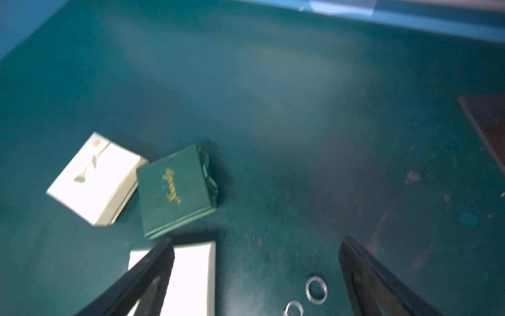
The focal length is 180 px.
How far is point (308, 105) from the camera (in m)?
0.304
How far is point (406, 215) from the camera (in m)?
0.229
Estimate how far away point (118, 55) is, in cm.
38.5
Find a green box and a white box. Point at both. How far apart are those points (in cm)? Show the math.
Green box: pixel (177, 188), depth ≈ 22.6 cm
White box: pixel (95, 184), depth ≈ 23.2 cm
Difference in the image plane ≈ 11.1 cm
Depth difference = 23.2 − 22.6 = 0.6 cm
Total distance = √(difference in the image plane² + depth difference²) = √(11.1² + 0.6²) = 11.1 cm
